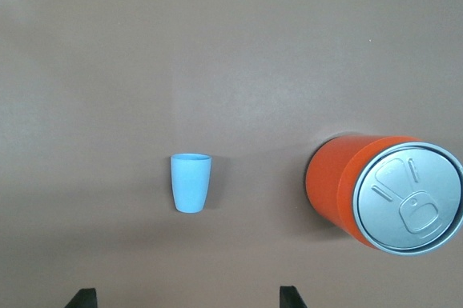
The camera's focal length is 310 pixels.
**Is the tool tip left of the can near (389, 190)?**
yes

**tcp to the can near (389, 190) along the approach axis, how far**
Around 271 millimeters to go.

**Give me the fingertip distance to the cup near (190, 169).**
Around 414 millimeters, I'd say.

